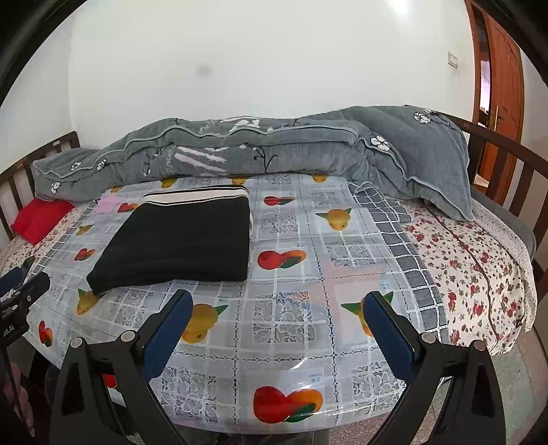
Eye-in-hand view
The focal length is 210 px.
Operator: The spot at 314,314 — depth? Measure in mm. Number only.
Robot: 266
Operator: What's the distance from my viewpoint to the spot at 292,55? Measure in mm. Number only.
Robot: 630
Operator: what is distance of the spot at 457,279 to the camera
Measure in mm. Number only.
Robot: 280
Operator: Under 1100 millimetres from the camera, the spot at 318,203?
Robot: yes
